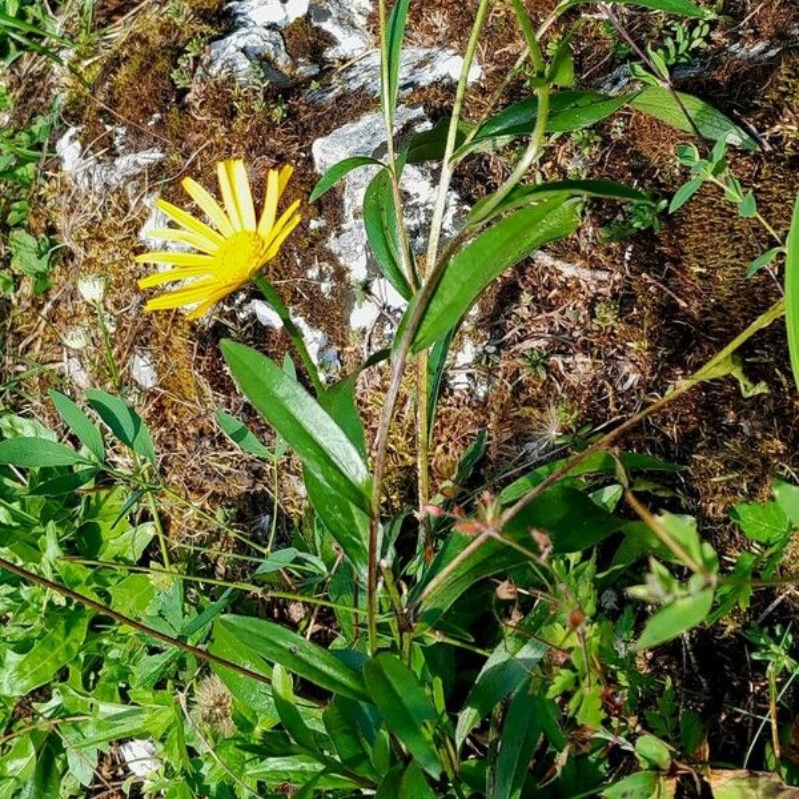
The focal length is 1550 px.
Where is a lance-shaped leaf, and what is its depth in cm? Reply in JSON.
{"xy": [559, 191], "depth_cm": 42.0}
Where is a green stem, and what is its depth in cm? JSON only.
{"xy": [603, 446], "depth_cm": 42.7}
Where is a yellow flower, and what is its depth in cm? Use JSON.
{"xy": [219, 240], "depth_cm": 53.1}
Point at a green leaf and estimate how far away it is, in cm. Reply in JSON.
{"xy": [497, 555], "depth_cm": 46.0}
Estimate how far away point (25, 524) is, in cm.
66.6
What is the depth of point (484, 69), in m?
0.65
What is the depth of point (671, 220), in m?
0.59
